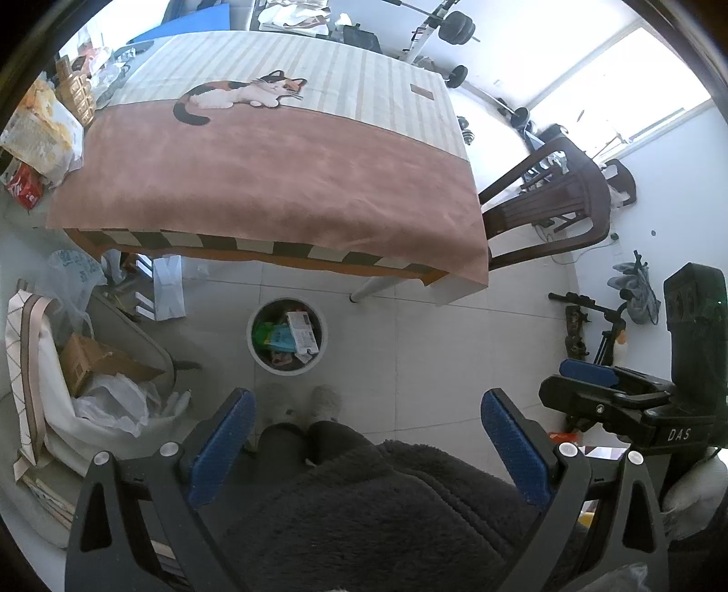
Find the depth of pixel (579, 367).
approximately 19.0 centimeters
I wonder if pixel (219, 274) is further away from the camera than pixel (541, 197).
yes
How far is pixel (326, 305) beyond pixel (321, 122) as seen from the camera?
approximately 70.5 centimeters
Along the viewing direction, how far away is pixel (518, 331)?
approximately 153.5 centimeters
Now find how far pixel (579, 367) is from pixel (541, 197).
approximately 89.1 centimeters
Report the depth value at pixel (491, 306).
approximately 149.4 centimeters
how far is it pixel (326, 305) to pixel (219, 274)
approximately 47.9 centimeters
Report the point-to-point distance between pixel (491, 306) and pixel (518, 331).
approximately 26.4 centimeters
